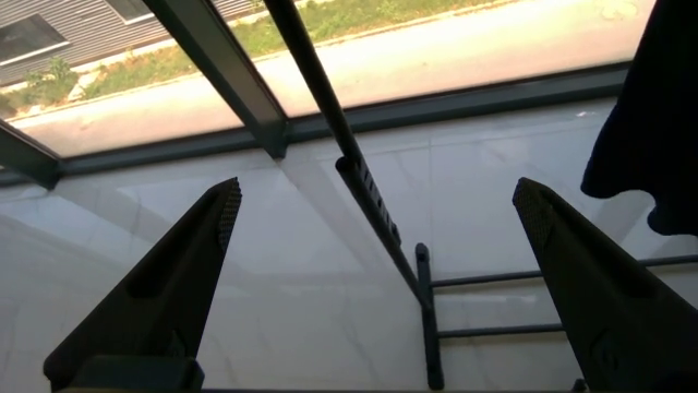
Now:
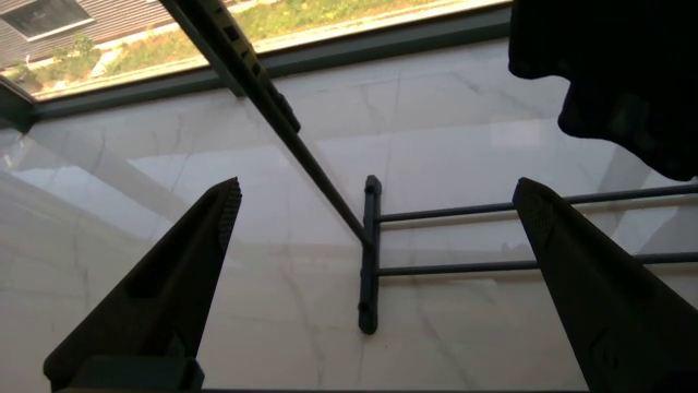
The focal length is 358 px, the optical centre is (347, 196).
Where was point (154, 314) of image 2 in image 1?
on the gripper
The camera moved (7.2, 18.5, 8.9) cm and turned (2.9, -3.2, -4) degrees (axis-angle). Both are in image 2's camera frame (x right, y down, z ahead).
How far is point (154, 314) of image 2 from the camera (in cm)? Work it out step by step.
In image 1: it moves with the camera, so can't triangulate
Depth: about 13.1 cm
